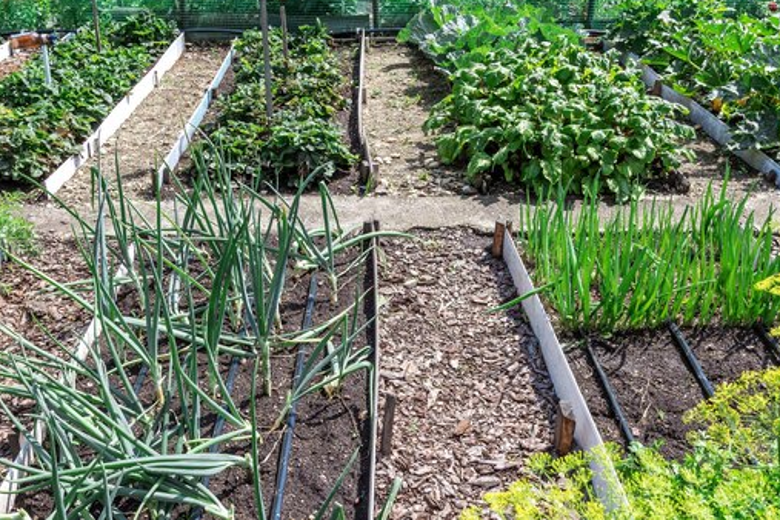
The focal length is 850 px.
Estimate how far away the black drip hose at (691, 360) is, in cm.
340.0
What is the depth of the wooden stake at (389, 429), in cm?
297.7
